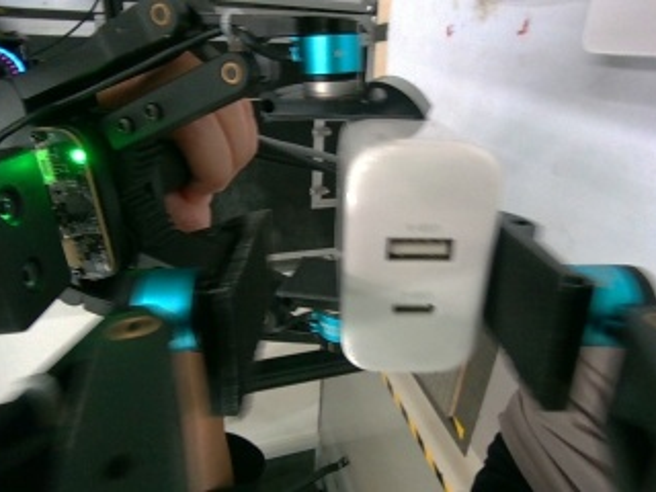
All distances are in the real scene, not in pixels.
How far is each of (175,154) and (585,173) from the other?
9.29 inches

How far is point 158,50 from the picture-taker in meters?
0.122

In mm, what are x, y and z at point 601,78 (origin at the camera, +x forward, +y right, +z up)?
(253, 157, 96)

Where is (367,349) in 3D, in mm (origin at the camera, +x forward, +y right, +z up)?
(114, 10, -27)

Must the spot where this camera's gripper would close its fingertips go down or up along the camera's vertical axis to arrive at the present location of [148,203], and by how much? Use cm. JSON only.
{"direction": "up", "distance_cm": 2.0}

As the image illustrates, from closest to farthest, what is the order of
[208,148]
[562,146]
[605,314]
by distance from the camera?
[605,314], [208,148], [562,146]

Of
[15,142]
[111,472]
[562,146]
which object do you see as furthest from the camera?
[562,146]

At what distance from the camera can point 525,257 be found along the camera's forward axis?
8.5 cm

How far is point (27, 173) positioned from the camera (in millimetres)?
126

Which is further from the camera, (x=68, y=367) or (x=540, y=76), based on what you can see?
(x=540, y=76)

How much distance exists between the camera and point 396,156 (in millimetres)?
92

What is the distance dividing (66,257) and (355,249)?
10.3 cm

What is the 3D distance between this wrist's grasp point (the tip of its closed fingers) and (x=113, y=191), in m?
0.085

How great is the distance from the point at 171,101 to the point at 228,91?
0.058ft

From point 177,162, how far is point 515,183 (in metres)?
0.248

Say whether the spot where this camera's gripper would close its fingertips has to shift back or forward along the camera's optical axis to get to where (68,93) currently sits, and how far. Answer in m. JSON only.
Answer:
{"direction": "forward", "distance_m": 0.018}

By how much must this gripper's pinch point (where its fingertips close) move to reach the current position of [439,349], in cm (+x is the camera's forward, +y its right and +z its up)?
(0.2, 2.0, -2.0)

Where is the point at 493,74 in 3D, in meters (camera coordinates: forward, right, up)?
(0.339, 0.126, 0.131)

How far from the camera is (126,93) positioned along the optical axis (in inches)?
5.26

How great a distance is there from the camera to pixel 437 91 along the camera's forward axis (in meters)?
0.414

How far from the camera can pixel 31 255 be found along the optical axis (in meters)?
0.126

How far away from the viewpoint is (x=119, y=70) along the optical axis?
0.126 meters

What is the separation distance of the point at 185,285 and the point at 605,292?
0.246 ft

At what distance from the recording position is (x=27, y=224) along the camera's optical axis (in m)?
0.125

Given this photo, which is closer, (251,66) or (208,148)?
(251,66)

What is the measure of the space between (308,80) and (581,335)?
8.3 cm
